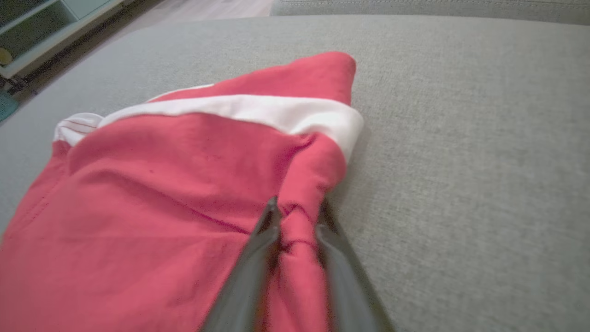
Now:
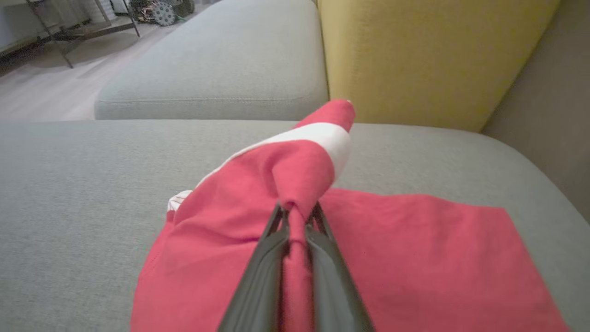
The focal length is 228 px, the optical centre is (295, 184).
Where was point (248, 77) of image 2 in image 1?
out of view
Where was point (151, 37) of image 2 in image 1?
out of view
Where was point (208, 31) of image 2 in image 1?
out of view
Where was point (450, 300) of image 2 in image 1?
out of view
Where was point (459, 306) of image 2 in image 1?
out of view
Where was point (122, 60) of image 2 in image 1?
out of view
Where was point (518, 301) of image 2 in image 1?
out of view
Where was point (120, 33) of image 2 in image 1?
out of view
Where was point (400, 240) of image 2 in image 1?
out of view
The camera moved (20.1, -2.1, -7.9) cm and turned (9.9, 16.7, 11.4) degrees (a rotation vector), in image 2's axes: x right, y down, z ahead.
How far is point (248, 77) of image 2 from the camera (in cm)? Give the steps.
In image 1: out of view, so can't triangulate
Depth ≈ 51.6 cm
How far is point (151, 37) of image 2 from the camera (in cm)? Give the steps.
In image 1: out of view, so can't triangulate
Depth ≈ 195.2 cm
